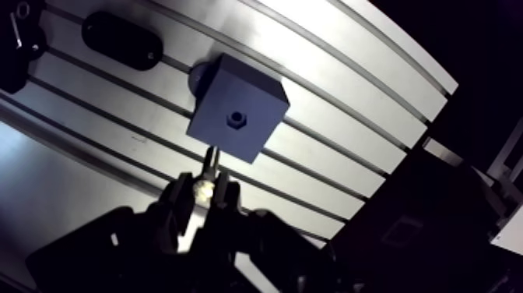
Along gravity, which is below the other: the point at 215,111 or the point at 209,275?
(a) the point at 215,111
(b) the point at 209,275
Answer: (a) the point at 215,111
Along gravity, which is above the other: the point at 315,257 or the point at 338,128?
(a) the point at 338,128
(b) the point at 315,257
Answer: (b) the point at 315,257
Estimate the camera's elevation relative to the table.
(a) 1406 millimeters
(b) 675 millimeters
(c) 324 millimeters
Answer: (c) 324 millimeters
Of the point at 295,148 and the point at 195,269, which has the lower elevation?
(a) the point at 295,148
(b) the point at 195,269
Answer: (a) the point at 295,148
